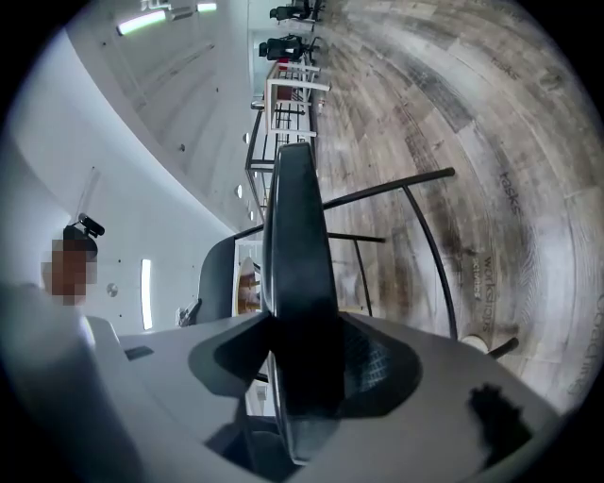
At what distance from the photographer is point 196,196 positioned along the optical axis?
95.04 inches

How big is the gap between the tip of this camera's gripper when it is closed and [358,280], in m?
0.809

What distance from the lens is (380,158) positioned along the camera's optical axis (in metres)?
0.595

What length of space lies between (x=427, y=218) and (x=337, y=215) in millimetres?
788

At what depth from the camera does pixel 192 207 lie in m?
2.848

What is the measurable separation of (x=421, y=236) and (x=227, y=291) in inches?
27.06

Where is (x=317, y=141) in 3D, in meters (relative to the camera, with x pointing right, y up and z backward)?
(0.172, 1.468, -1.785)

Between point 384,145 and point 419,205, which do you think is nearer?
point 419,205

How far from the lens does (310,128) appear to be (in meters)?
1.949

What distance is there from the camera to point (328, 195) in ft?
4.431

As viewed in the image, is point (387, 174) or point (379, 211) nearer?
point (387, 174)

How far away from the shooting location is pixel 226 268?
0.420 meters

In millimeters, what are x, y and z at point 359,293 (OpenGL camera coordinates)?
(322, -309, -799)

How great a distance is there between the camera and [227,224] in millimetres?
4428

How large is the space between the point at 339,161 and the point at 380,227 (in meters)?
0.759

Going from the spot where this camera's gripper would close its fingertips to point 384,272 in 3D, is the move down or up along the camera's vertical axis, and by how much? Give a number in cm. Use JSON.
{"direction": "down", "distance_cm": 8.7}

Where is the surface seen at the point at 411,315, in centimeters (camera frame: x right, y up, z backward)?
(41.0, -28.2, -43.7)

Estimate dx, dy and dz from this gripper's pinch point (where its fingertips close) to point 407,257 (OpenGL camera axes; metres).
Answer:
(0.409, -0.004, -0.384)

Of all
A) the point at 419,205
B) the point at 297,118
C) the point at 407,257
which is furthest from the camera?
the point at 297,118

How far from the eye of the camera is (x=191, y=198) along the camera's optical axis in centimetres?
245.4

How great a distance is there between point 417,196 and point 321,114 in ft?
6.555

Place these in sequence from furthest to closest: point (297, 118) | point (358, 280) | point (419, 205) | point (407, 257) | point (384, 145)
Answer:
point (297, 118)
point (358, 280)
point (384, 145)
point (407, 257)
point (419, 205)

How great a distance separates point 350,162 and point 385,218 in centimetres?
54.2

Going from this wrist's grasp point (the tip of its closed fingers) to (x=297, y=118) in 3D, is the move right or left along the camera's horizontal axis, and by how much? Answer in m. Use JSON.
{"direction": "left", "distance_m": 0.147}

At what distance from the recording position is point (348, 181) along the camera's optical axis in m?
0.939

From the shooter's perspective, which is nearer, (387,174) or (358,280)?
(387,174)

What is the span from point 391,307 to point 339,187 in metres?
0.935
